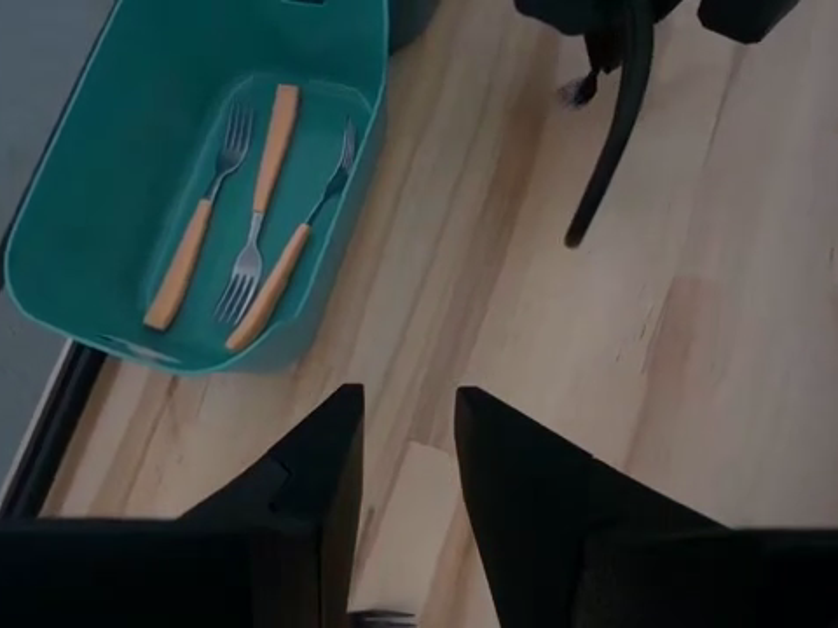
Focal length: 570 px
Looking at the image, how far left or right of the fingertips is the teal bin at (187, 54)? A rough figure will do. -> left by 15 cm
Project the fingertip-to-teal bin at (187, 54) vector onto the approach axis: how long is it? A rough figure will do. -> 38 cm
